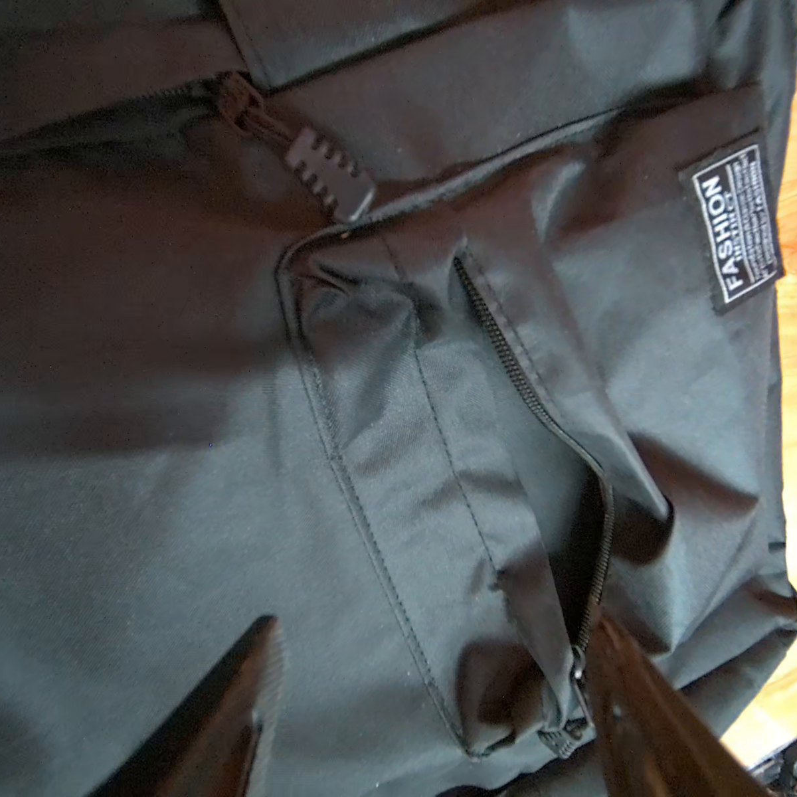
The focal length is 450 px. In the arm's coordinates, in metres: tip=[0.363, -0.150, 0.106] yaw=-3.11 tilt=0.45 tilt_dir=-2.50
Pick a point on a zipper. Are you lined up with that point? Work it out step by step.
Zipper: at (485, 319)
Spot straight below the gripper: (359, 517)
Gap right in the image: about 0.039 m
Gap up in the image: about 0.059 m
Image right, in the arm's axes = (cos(yaw), sin(yaw)) = (cos(-3.11), sin(-3.11)) = (-1.000, -0.032)
Image up, in the arm's axes = (-sin(yaw), cos(yaw)) = (0.032, -1.000)
Move = gap right * image right + gap up * image up = 0.039 * (-1.000, -0.032) + 0.059 * (0.032, -1.000) = (-0.037, -0.060) m
Target = tip + move = (0.363, -0.150) + (-0.037, -0.060) = (0.326, -0.210) m
Distance to move = sqrt((-0.037)^2 + (-0.060)^2) = 0.070 m
Lined up (within 0.02 m)? 0.070 >= 0.02, so no
